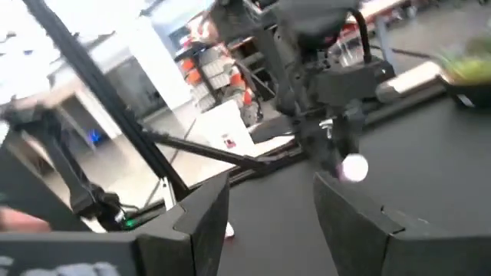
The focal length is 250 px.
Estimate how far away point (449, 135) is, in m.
0.428
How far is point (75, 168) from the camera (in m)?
0.686
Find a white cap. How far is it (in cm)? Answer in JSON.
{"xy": [354, 167], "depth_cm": 30.5}
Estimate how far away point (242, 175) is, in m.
0.627
